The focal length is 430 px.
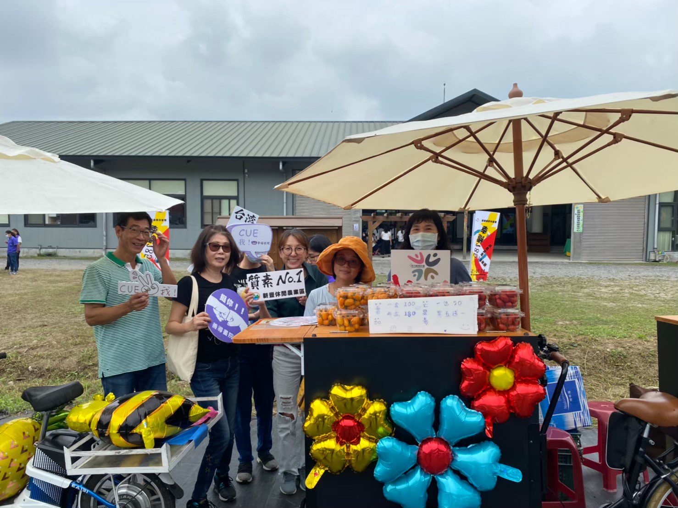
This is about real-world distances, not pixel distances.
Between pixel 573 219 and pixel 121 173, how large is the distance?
19.8 meters

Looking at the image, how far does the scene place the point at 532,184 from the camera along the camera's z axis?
281 cm

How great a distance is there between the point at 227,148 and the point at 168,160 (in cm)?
258

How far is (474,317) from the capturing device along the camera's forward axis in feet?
7.06

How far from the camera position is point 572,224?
18312 millimetres

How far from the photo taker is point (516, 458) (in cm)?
218

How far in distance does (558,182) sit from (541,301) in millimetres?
6365

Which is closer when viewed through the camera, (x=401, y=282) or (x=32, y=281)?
(x=401, y=282)

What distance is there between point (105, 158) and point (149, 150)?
1.77 meters

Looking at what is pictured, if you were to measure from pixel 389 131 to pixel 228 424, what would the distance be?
6.88 ft

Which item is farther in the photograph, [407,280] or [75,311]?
[75,311]

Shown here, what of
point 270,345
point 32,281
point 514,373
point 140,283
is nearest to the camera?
point 514,373

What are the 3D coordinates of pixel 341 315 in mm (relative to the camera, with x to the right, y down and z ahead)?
(11, 326, 2279)

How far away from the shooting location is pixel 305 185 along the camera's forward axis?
3.16 m

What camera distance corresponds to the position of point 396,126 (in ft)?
6.68

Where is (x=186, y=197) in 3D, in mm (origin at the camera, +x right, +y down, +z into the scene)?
(-6717, -2502, 18922)

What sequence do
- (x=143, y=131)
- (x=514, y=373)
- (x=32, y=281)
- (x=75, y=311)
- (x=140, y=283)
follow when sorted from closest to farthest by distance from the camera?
(x=514, y=373) → (x=140, y=283) → (x=75, y=311) → (x=32, y=281) → (x=143, y=131)

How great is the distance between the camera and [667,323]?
262 cm

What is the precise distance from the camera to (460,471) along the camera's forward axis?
210 cm

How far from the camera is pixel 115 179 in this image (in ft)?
8.95

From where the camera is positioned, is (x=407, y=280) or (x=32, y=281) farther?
(x=32, y=281)

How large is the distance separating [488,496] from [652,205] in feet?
65.9

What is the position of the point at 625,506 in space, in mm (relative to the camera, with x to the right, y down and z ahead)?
(1569, 1383, 2346)
